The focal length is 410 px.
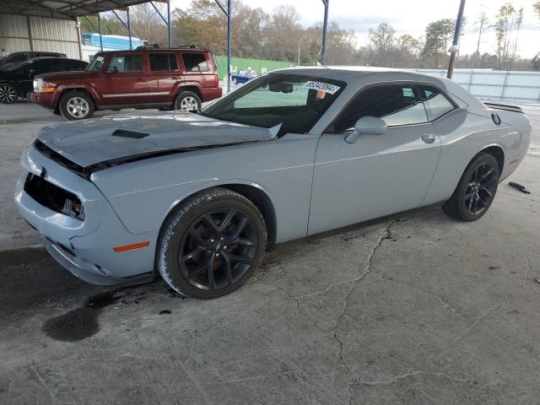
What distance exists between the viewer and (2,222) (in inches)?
156

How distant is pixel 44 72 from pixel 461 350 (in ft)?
50.0

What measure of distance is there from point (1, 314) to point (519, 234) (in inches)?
181

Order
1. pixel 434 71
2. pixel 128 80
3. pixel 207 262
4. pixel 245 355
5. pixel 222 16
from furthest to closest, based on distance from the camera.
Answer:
1. pixel 222 16
2. pixel 434 71
3. pixel 128 80
4. pixel 207 262
5. pixel 245 355

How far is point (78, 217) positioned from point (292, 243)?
4.87 ft

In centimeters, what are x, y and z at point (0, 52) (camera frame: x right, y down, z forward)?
(-1669, -927, 2538)

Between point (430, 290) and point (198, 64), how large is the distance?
32.5 feet

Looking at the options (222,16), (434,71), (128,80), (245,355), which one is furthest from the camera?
(222,16)

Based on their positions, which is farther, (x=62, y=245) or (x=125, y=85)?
(x=125, y=85)

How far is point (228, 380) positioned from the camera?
6.87ft

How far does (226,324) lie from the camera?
254cm

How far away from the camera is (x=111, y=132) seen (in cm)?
289

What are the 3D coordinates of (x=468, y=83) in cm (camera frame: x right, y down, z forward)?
(1507, -899, 3108)

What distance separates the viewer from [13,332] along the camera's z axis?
2.37 m

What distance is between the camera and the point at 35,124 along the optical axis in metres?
9.88

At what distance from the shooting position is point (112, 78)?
1034 cm

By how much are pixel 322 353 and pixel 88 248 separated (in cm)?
145

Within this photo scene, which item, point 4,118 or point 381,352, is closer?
point 381,352

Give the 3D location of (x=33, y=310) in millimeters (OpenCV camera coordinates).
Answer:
(-1500, 682, 2598)

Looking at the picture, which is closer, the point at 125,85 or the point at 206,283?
the point at 206,283

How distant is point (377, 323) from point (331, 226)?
865 millimetres

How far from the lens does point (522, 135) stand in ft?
14.9

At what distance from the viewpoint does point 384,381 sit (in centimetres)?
214
